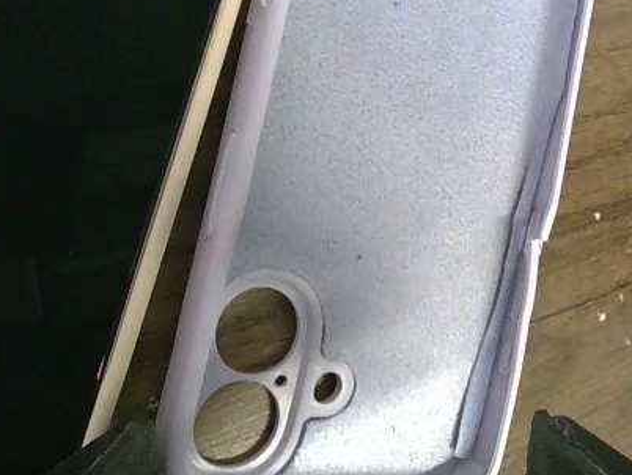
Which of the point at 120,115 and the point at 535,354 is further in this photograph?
the point at 535,354

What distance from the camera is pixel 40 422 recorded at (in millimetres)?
91

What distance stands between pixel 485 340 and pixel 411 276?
2.4cm

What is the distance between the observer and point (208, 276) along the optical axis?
0.11 meters

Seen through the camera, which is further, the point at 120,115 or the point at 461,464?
the point at 461,464

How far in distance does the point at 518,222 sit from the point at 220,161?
0.07 m

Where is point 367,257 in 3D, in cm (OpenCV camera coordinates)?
(1.1, 0.4, 12.7)

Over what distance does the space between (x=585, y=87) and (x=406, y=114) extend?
0.188ft

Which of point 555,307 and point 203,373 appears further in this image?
point 555,307

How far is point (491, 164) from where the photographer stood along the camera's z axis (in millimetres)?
136

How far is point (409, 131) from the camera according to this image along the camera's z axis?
0.13 metres

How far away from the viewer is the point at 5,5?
0.278ft

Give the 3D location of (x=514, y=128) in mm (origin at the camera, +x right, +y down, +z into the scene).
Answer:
(45, -25, 138)

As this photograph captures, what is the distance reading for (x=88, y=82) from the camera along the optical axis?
9.0 centimetres

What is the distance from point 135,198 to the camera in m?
0.10

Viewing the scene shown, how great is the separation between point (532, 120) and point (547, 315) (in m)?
0.05

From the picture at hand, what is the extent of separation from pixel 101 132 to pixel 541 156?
0.10 m

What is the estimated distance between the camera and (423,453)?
13.3cm

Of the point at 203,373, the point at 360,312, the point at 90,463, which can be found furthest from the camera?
the point at 360,312

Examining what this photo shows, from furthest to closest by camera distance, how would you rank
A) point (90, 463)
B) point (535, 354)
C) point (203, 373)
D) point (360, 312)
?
point (535, 354), point (360, 312), point (203, 373), point (90, 463)

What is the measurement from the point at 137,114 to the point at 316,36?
4.2 cm

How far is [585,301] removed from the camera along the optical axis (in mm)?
159

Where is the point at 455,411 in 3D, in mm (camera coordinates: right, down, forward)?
(31, 39, 136)
